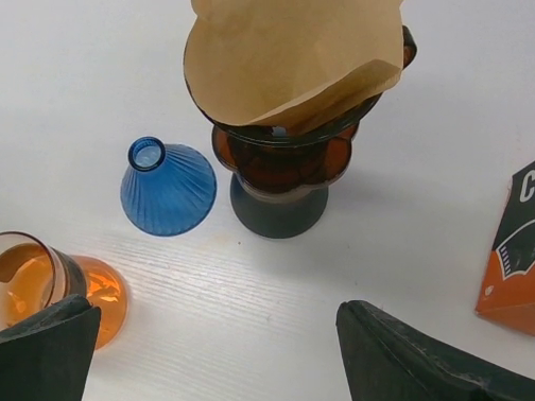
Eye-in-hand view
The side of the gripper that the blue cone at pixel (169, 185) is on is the left.
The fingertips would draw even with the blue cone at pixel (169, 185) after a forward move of 0.218 m.
